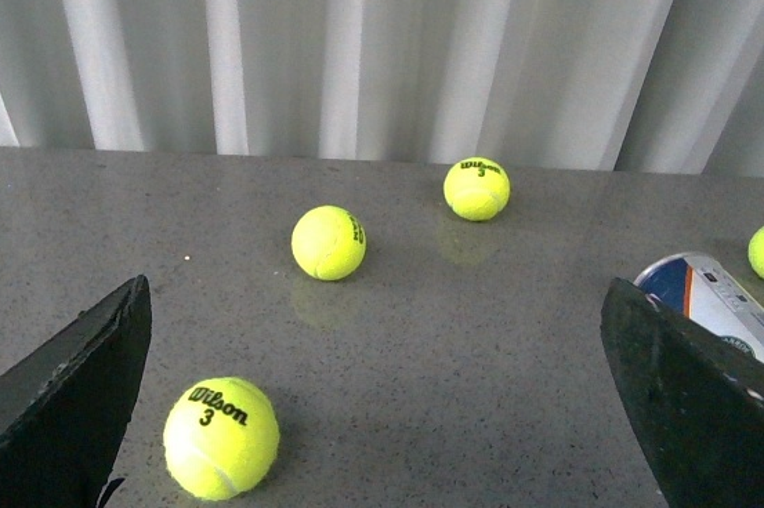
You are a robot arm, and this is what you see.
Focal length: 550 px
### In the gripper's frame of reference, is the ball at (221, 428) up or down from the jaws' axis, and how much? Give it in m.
down 0.200

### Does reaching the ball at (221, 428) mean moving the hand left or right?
left

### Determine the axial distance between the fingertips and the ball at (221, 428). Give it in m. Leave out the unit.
0.119

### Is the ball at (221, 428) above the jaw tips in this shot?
no

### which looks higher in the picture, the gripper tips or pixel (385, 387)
the gripper tips

